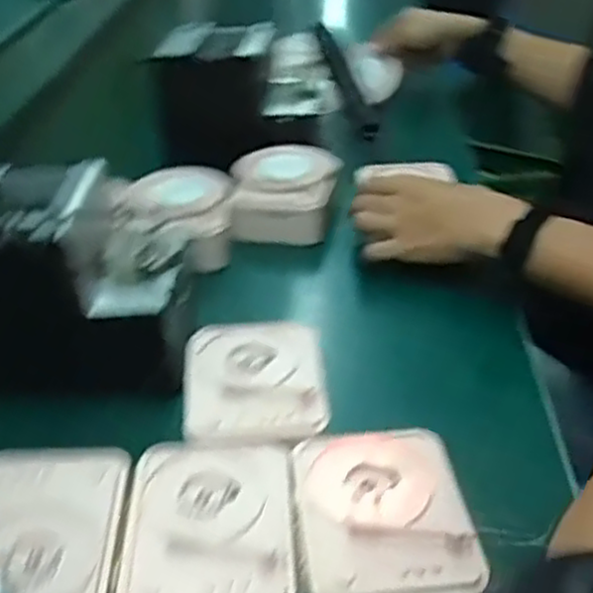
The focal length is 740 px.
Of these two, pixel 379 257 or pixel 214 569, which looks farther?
pixel 379 257

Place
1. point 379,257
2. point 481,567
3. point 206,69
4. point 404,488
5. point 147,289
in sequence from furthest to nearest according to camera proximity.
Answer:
point 206,69 → point 379,257 → point 147,289 → point 404,488 → point 481,567

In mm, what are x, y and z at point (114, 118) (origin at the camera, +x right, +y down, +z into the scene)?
(-310, -300, 1276)

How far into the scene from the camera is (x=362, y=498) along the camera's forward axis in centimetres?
43.4

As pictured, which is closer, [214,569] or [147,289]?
[214,569]

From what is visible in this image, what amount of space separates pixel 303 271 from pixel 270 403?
0.286 meters

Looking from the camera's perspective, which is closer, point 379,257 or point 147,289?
point 147,289

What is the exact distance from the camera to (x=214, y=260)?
734 millimetres

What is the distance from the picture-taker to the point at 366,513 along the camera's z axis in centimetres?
42.4

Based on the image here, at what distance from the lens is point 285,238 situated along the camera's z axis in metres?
0.760

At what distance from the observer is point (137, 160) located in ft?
4.304

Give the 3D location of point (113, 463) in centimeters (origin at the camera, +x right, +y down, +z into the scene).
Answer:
(-11.6, 10.6, 45.7)

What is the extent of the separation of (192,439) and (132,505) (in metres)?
0.059

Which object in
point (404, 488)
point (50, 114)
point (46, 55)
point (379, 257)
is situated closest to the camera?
point (404, 488)

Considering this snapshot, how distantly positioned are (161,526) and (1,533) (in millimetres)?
92

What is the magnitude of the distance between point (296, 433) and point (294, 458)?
1.9 cm

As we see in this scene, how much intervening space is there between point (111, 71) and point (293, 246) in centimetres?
62.5

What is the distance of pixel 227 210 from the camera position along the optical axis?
753 mm

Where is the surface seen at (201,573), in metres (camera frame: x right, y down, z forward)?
(-0.053, 0.156, 0.403)

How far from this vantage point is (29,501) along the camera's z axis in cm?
43.3

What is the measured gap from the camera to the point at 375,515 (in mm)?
424

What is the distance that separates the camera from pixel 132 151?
1.305m

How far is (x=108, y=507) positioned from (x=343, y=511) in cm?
14.0
